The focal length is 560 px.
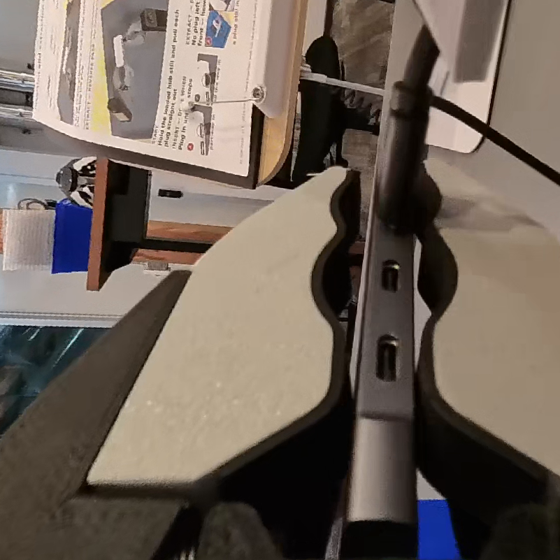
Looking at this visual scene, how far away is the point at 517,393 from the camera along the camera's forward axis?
0.230ft

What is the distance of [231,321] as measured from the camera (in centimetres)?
8.8

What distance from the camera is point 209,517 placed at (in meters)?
0.065

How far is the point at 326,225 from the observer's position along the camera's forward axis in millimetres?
104

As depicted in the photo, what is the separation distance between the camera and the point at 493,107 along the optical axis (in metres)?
0.404

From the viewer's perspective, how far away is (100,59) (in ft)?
1.750

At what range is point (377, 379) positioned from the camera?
0.076 m

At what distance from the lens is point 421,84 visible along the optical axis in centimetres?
8.9
